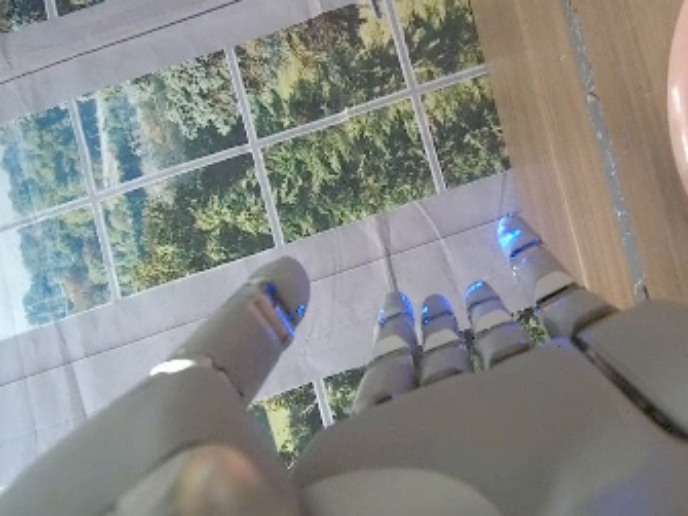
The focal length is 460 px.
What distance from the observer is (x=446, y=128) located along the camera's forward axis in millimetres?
522

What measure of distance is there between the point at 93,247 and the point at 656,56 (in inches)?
23.16

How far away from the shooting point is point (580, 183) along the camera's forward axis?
0.969 feet

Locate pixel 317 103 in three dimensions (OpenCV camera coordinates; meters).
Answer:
(-0.026, -0.165, 0.553)

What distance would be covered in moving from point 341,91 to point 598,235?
1.161ft

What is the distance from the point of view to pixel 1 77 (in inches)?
24.86

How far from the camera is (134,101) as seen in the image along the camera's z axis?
1.952 ft

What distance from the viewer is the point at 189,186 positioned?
57.4 cm

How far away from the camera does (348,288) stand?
1.740 feet

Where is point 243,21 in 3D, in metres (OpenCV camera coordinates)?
(-0.112, -0.256, 0.576)

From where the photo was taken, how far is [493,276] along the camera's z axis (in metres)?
0.502

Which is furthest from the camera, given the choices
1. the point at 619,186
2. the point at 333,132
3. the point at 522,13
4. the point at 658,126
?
the point at 333,132

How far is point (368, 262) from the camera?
528mm

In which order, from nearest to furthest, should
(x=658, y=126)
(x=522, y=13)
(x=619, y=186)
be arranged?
(x=658, y=126) → (x=619, y=186) → (x=522, y=13)

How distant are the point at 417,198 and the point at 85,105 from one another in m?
0.404

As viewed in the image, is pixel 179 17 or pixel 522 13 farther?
pixel 179 17

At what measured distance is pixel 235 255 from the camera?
558mm

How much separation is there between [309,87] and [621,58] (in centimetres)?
40.1

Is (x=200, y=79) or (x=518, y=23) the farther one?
(x=200, y=79)

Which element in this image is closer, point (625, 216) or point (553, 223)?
point (625, 216)

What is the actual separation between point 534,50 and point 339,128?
0.863 feet

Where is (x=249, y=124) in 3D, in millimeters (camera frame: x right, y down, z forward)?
(-104, -143, 567)

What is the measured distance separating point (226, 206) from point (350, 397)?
24.6 cm
